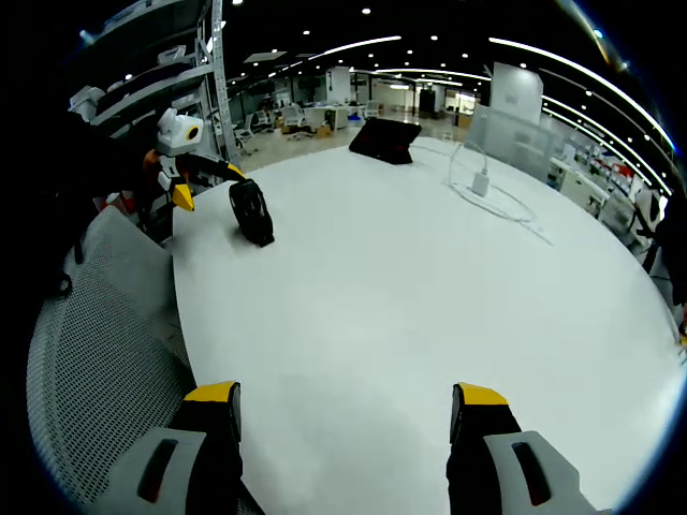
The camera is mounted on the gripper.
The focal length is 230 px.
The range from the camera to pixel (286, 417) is 154 millimetres.
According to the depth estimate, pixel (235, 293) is 253 millimetres from the camera.
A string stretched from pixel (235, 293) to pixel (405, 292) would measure 200 millimetres.
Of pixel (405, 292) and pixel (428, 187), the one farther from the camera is pixel (428, 187).
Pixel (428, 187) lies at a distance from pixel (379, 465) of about 473 millimetres.
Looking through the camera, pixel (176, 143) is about 241 millimetres away.
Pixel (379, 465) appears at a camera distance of 124 millimetres.
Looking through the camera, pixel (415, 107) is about 4396 millimetres away.
